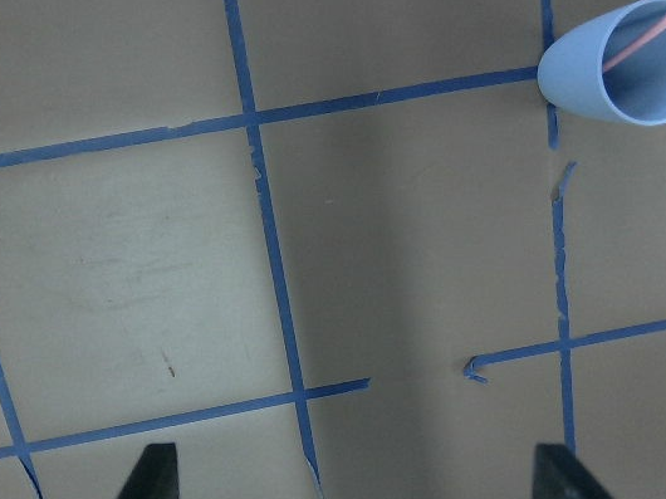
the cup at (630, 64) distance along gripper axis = 29.9cm
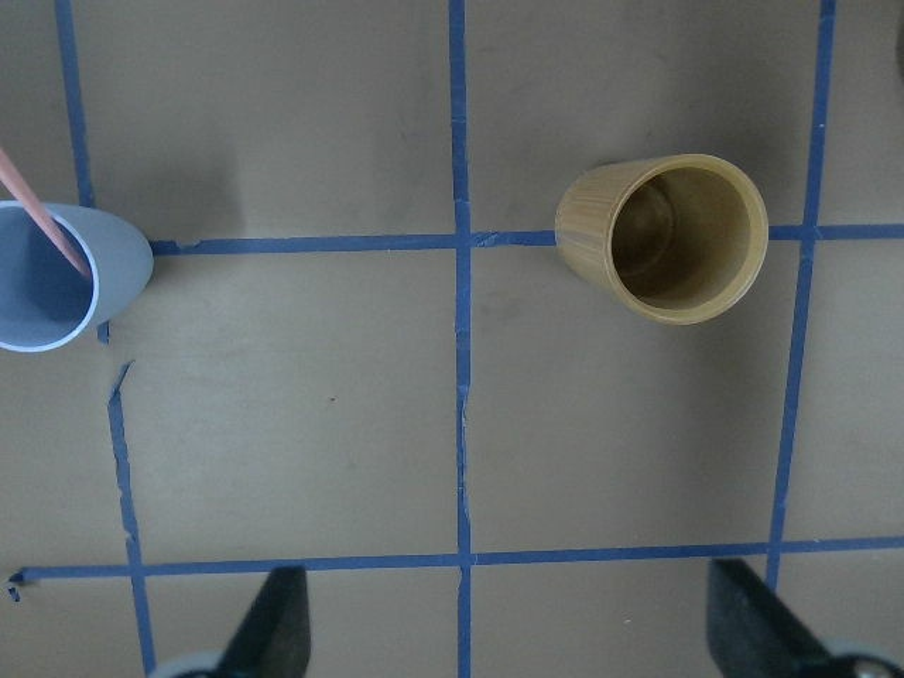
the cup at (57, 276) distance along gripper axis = 26.1cm
